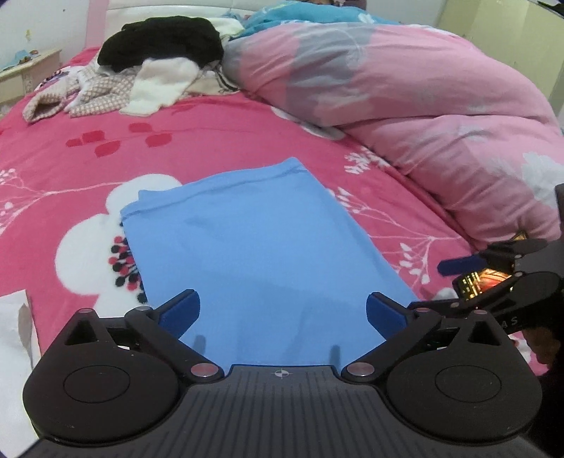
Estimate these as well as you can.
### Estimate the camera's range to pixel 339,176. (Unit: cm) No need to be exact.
Looks like 41 centimeters.

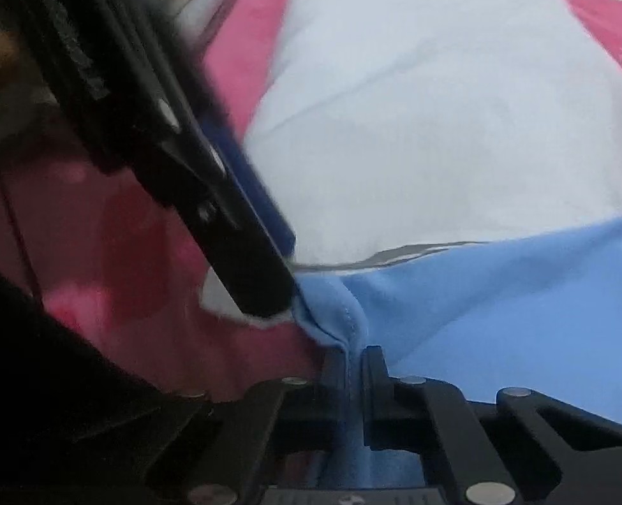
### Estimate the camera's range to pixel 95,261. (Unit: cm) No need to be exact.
Looks like 22 centimeters.

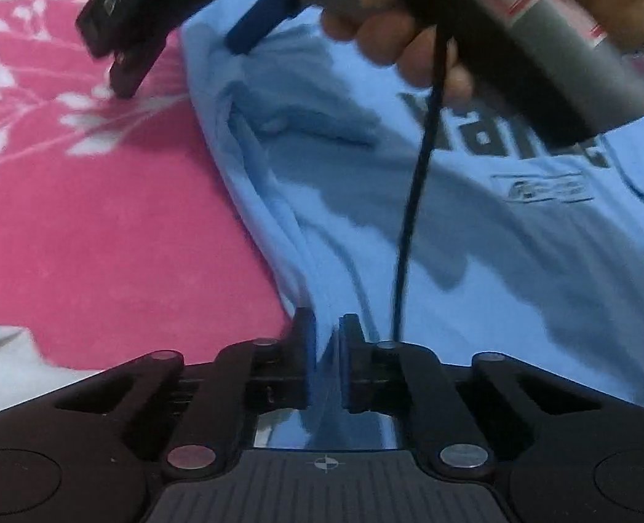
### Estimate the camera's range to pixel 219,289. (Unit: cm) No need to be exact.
Looks like 18 centimeters.

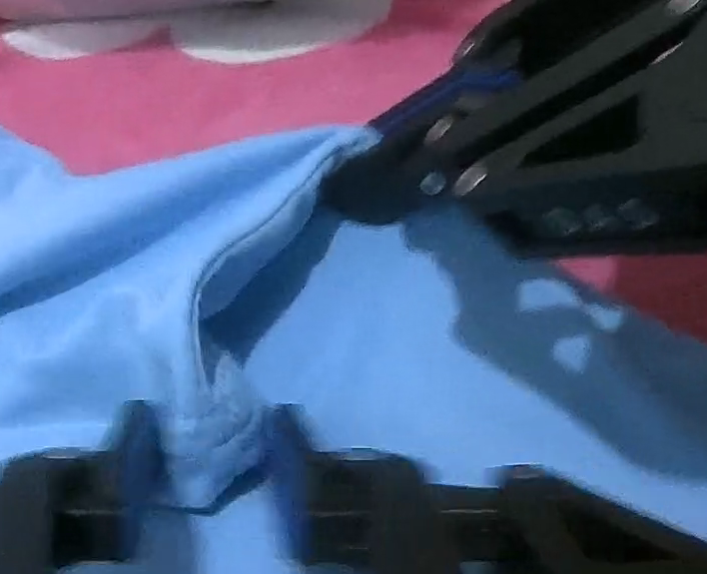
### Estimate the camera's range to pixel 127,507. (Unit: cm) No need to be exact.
Looks like 10 centimeters.

